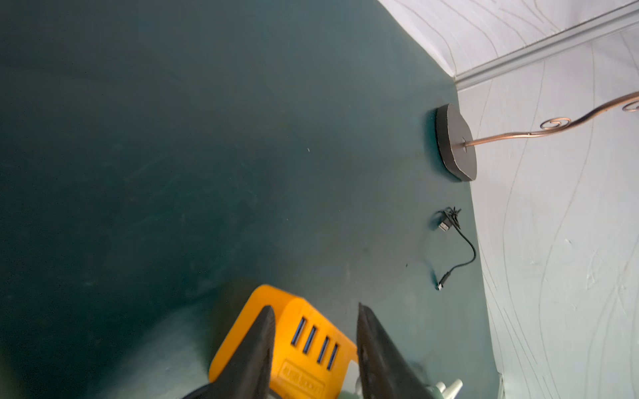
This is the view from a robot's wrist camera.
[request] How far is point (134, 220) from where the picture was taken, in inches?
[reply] ~3.6 in.
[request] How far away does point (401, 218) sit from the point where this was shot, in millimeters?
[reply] ~260 mm.
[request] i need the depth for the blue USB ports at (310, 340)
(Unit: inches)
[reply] ~3.7 in.
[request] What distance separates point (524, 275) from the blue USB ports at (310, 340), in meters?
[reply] ~0.683 m.
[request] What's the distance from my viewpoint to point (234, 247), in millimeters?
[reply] ~119 mm.
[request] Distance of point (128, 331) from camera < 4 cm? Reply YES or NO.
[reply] NO.
